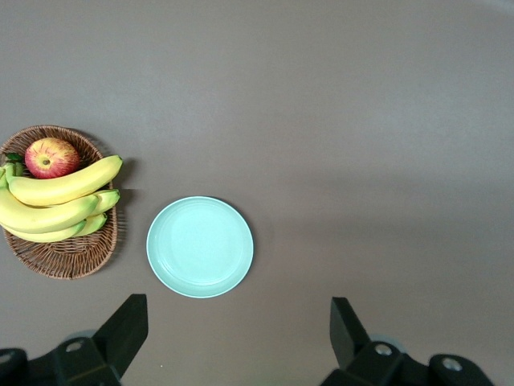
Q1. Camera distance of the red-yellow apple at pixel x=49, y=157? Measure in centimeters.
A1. 49.7 cm

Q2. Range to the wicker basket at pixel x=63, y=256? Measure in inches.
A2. 23.3 in

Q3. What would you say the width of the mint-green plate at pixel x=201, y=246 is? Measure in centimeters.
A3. 20.3 cm

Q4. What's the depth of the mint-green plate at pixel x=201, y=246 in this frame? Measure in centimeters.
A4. 60.0 cm

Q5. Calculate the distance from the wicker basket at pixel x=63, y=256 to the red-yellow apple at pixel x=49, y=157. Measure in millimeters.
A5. 204 mm

